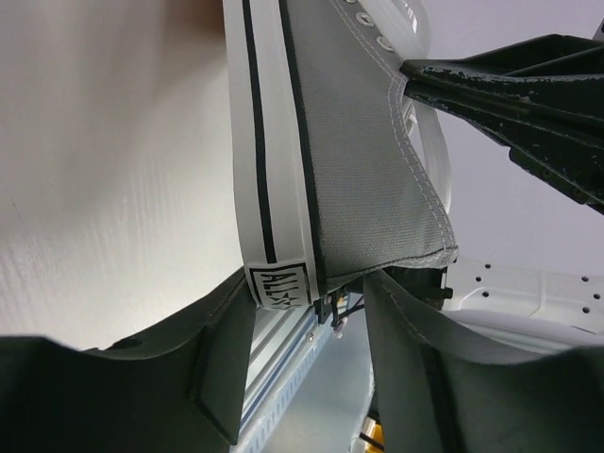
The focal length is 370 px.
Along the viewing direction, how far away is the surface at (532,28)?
61.1 centimetres
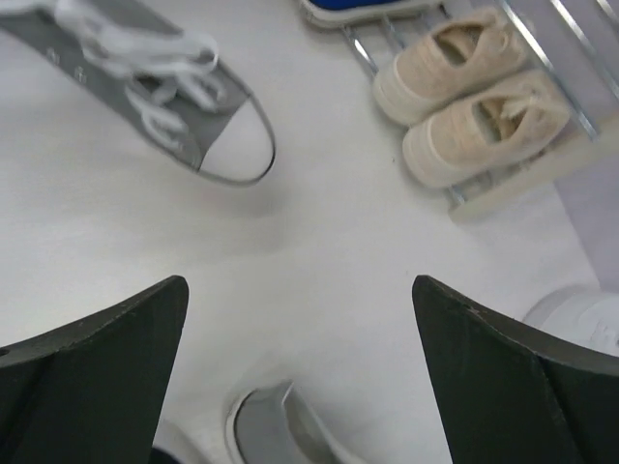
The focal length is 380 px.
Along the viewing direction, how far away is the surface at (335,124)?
45.8 centimetres
